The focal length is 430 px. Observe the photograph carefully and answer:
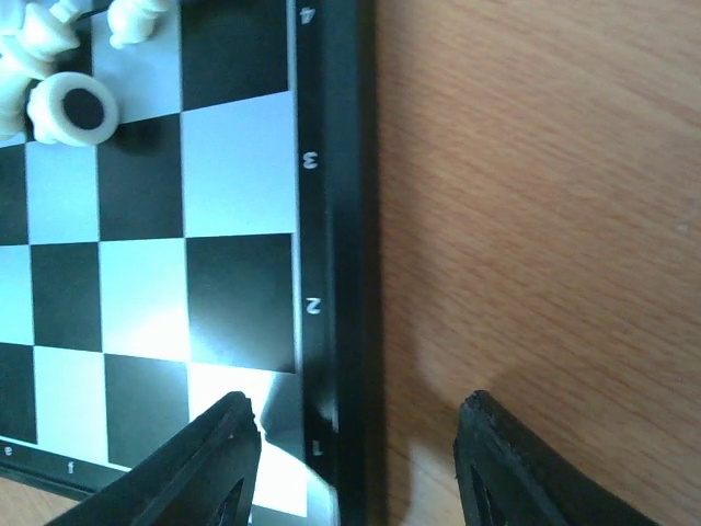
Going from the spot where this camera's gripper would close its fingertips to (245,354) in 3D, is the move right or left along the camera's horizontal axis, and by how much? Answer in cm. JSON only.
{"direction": "left", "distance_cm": 2.6}

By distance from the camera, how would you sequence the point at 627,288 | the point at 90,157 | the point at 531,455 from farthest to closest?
the point at 90,157, the point at 627,288, the point at 531,455

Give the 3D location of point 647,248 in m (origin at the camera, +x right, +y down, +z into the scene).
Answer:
(0.058, -0.003, 0.083)

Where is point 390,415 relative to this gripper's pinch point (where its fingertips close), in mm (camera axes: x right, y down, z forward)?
(9, 4, 10)

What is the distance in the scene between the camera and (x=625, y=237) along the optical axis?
0.277 feet

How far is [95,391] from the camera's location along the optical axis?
12.3 cm

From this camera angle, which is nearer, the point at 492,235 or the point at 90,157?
the point at 492,235

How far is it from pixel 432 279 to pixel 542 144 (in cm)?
3.8

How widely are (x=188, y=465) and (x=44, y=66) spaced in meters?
0.119

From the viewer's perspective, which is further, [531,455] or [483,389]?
[483,389]

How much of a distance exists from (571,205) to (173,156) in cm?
9.5

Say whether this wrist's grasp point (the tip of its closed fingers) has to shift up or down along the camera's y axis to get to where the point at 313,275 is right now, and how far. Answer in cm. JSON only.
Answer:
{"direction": "up", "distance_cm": 3.1}

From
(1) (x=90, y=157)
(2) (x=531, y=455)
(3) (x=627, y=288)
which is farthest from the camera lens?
(1) (x=90, y=157)

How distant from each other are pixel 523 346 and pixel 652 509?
3.9cm

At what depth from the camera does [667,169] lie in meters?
0.081

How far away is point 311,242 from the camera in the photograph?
3.72 inches

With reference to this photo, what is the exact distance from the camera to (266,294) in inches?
3.91

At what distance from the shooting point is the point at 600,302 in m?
0.087

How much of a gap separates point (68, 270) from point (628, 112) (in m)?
0.149

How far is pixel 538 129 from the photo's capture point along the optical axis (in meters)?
0.090

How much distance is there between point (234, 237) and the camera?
0.336 feet

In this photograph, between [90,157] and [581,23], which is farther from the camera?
[90,157]

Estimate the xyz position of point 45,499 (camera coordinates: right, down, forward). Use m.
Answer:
(-0.116, 0.090, 0.161)

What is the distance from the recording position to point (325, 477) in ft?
0.308

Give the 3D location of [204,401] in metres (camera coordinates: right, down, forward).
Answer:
(-0.037, 0.035, 0.107)

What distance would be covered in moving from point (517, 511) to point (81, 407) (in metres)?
0.123

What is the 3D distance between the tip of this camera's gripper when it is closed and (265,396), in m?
0.022
